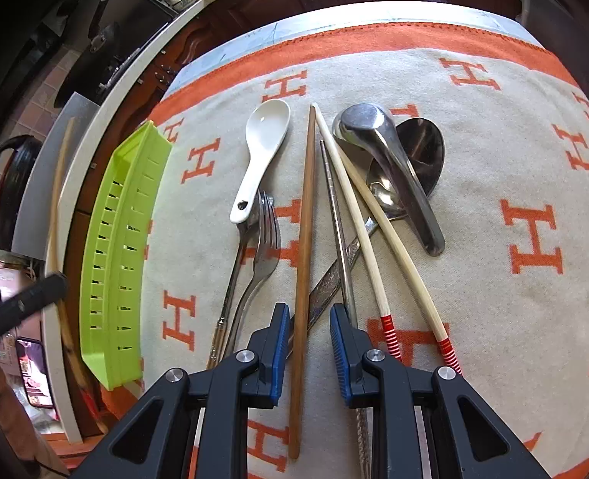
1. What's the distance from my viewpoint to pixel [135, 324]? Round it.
19 cm
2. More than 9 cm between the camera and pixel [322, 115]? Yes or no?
yes
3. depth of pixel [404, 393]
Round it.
5 cm
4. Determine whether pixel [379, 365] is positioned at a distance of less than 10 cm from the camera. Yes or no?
yes
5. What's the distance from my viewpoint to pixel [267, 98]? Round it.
20 cm
